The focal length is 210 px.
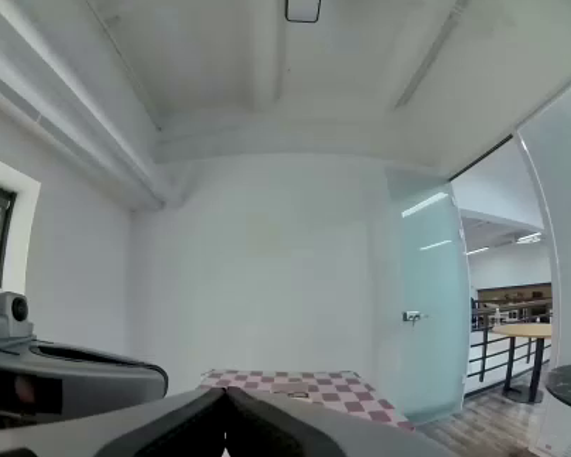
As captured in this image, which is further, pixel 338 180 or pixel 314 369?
pixel 338 180

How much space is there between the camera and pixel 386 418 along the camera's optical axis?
54.2cm

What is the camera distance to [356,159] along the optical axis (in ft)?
7.318

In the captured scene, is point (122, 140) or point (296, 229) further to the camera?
point (296, 229)

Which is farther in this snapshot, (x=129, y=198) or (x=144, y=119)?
(x=144, y=119)

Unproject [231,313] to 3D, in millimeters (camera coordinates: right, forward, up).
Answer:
(-427, 1598, -688)

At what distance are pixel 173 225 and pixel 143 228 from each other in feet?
1.034

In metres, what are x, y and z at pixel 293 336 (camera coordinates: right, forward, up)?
(0.095, 1.613, -0.861)

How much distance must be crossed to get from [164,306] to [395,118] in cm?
340.6

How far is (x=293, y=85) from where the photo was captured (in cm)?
250.5

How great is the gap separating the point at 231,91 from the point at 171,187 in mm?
1380

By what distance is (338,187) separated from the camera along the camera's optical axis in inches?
82.59

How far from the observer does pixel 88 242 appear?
1.121 m

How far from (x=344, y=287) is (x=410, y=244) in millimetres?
790

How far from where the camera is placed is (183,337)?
1.465 m

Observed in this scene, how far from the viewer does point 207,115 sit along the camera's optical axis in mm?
2355

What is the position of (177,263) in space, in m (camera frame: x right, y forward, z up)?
(-0.932, 1.671, -0.284)

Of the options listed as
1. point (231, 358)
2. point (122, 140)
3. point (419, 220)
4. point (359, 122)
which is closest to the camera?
point (122, 140)

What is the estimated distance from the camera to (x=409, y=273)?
189.5 cm

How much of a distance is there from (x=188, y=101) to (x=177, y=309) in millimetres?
2346

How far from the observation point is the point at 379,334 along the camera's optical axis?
1.703 m

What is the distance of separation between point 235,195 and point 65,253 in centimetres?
145.1

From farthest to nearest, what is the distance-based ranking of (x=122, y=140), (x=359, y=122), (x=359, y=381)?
(x=359, y=122), (x=122, y=140), (x=359, y=381)
